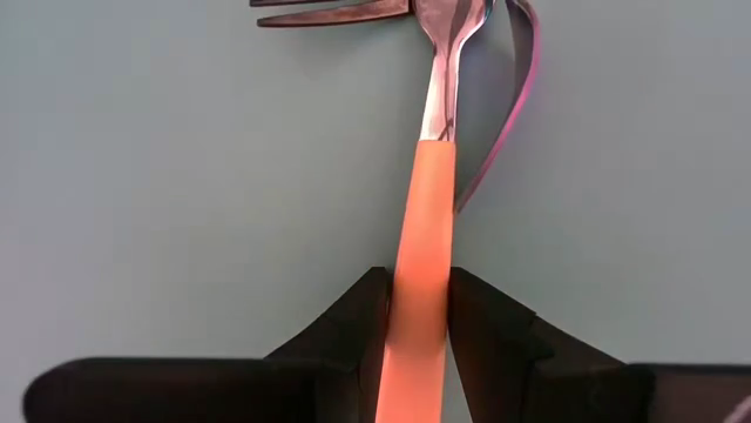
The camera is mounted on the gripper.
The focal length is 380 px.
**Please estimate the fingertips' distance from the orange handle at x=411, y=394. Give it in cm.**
3.0 centimetres.

